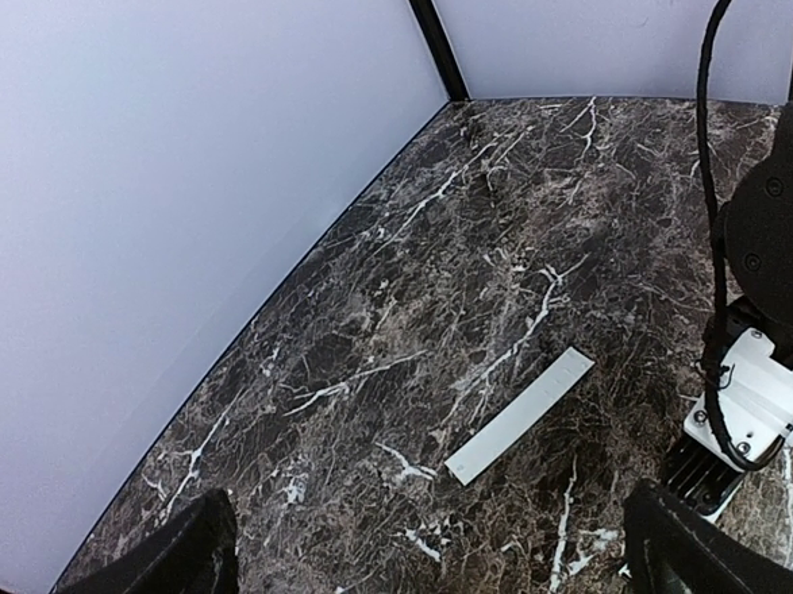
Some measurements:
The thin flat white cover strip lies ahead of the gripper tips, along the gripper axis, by 224 mm.
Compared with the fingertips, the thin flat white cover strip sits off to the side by 79 mm to the right.
